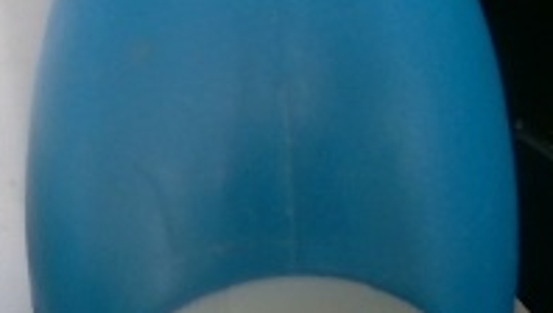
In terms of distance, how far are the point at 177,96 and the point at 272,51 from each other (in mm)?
12

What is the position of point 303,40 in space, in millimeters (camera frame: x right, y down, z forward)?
(3, -13, 69)

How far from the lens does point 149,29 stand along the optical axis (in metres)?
0.068

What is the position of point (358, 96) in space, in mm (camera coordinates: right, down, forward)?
(9, -7, 69)

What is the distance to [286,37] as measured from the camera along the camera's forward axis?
6.9 cm

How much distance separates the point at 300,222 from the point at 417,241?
0.013 meters

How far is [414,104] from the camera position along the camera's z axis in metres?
0.070

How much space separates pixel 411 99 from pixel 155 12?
3.0cm

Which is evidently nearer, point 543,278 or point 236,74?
point 236,74

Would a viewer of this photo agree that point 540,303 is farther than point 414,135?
Yes

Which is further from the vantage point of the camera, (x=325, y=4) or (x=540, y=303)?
(x=540, y=303)

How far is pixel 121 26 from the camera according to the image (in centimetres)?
6.8

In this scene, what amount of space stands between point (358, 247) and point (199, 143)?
0.021 m

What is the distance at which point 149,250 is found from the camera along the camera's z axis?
0.066 meters

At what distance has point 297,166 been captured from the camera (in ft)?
0.222

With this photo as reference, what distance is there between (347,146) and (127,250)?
0.027 metres

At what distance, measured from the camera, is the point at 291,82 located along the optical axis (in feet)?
0.224

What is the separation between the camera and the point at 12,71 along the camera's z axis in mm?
276

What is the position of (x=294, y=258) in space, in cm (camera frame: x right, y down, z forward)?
(0.2, 1.1, 6.7)

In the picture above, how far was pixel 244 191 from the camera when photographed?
6.7 cm
